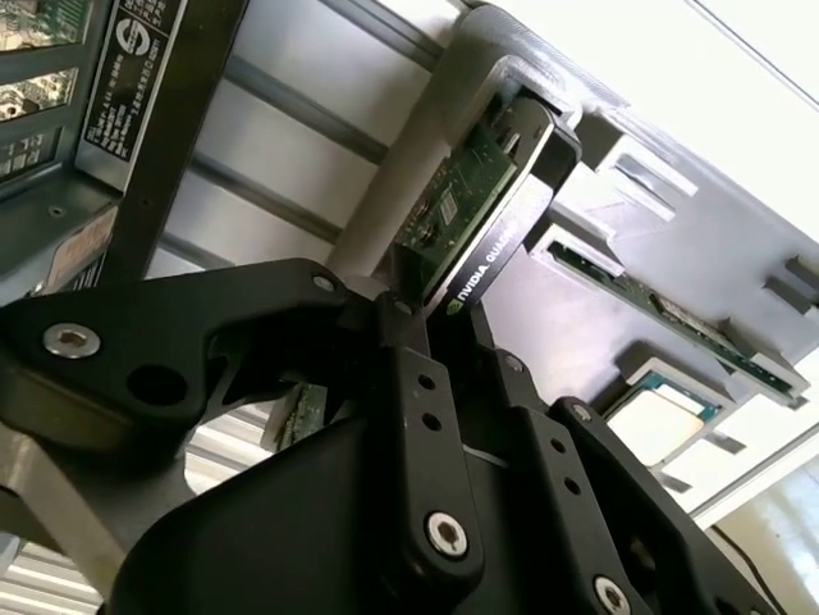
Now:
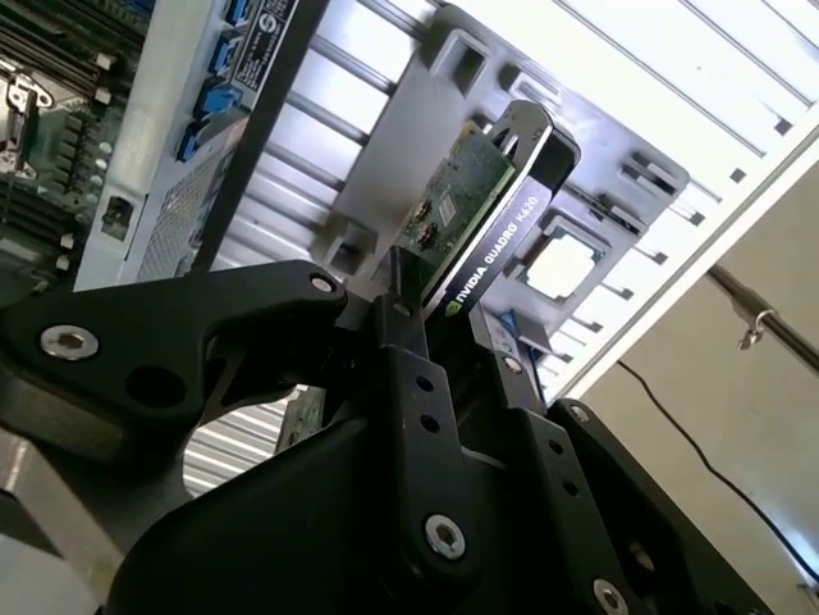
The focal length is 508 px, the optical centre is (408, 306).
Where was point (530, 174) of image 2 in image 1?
moved
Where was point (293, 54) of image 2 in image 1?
[190, 96]
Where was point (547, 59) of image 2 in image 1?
[657, 105]
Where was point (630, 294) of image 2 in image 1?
[741, 448]
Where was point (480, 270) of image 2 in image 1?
moved
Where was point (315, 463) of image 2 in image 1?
on the gripper
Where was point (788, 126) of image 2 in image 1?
out of view
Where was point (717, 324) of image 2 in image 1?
hidden
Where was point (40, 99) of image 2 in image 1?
out of view
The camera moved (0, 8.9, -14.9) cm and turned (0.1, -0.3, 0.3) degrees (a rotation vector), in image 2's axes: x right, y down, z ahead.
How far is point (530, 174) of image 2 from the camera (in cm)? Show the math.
Match in image 1: it moved, so can't triangulate
Depth ≈ 12.2 cm
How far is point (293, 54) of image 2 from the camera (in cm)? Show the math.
Match in image 1: (190, 96)
Lens distortion: small
Corrected for the turn = (190, 96) rotated by (-0.1, 0.3, -0.3) degrees = (192, 99)
Shift in x = 192 - 293 = -101 px
Pixels from centre = 192 - 408 = -216 px
Depth = (focal length · move right - pixels from centre · move ahead) / shift = (508 · 0 - (-216) · (-14.9)) / (-101) = (0 - 3218.4) / (-101) = -3218.4 / (-101) = 31.9 cm
